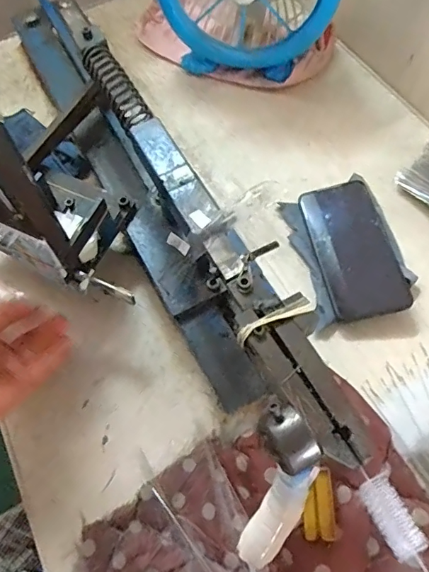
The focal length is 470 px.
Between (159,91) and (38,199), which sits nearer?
(38,199)

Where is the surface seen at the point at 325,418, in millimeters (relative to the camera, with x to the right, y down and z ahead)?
(69, 82, 302)

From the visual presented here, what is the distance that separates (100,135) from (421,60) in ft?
1.329

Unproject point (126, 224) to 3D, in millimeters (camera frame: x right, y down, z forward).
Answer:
(-94, -66, 491)

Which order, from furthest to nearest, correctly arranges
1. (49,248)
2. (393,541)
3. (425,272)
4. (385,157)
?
(385,157) > (425,272) > (49,248) > (393,541)

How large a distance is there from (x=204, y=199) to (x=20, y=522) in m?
0.362

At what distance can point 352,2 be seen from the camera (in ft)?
2.040

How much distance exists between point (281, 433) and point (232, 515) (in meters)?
0.162

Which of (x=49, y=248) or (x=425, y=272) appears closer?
(x=49, y=248)

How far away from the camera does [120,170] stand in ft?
1.735

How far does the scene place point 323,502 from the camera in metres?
0.371

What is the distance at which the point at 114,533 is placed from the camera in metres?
0.413

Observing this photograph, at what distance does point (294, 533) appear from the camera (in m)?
0.376

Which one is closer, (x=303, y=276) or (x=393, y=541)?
(x=393, y=541)

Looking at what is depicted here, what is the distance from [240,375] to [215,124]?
0.353 metres

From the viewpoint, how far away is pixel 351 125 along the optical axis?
0.614 metres

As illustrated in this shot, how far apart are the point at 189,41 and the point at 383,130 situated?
0.286m

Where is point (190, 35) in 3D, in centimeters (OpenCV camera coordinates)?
(-3.3, -34.1, 61.5)

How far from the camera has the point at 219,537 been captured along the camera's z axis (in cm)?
40.8

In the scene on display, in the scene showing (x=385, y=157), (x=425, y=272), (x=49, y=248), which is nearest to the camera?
(x=49, y=248)

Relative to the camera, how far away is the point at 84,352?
49.0 centimetres

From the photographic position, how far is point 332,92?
2.080 feet

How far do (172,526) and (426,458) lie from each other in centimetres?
22.0
